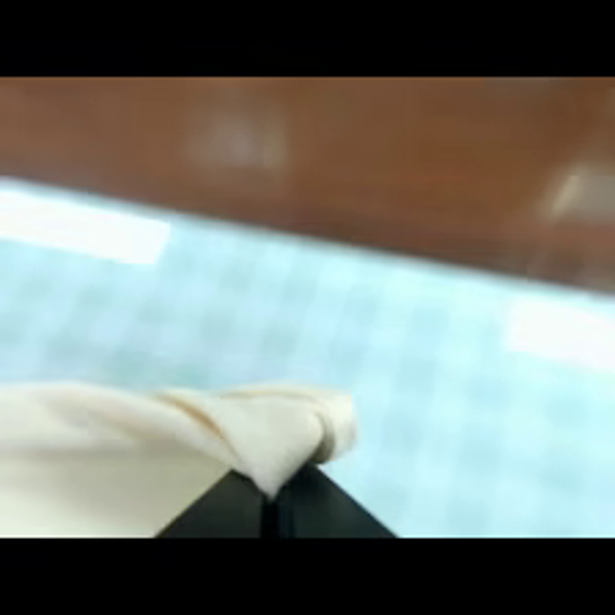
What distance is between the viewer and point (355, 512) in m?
0.147

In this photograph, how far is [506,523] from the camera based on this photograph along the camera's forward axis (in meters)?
0.588

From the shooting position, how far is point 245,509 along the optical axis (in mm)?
145
